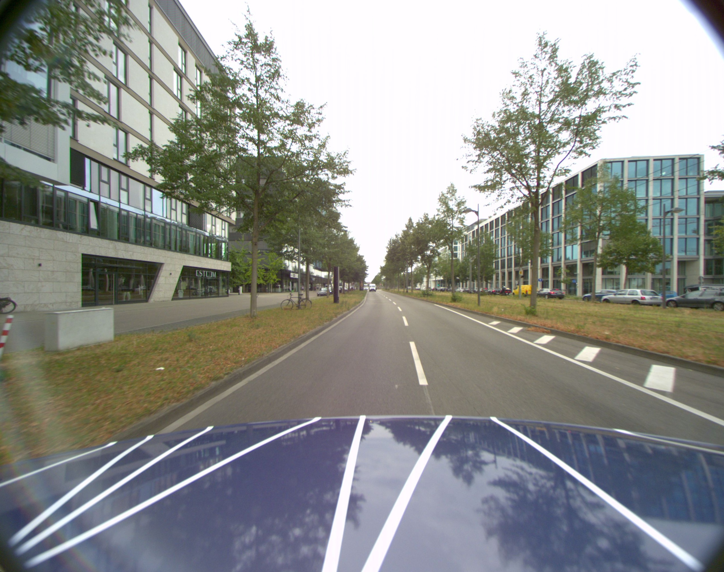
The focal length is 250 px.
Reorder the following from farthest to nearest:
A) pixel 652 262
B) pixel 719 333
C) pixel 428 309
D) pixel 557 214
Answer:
pixel 557 214
pixel 652 262
pixel 428 309
pixel 719 333

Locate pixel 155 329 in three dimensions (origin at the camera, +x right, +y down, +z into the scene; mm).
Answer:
(-8144, 1588, 9963)

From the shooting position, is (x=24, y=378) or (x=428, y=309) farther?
(x=428, y=309)

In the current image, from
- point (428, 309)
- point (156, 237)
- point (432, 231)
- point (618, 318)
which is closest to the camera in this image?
point (618, 318)

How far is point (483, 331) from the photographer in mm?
8902

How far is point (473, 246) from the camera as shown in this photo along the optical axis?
131 feet

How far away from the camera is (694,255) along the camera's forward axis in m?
44.1

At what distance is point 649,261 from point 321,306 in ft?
117

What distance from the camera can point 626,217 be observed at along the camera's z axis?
18.0m

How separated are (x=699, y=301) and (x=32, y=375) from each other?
3209 centimetres

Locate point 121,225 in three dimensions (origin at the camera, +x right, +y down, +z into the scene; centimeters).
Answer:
(-1777, -465, 1865)

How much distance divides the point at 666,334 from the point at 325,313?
12.5 meters

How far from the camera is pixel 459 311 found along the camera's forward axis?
15296 mm

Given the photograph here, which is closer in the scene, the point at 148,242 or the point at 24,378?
the point at 24,378

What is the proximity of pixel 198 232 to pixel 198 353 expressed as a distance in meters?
26.4

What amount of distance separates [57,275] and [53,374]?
1634 centimetres

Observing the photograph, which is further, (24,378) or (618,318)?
(618,318)

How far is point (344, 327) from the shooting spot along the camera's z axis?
34.5ft

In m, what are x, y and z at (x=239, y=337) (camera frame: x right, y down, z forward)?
(-3.72, 1.45, 7.63)

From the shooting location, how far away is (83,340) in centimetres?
596

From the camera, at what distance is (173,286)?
23383mm

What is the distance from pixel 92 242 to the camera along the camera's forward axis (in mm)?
16532

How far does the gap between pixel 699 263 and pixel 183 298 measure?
257 feet
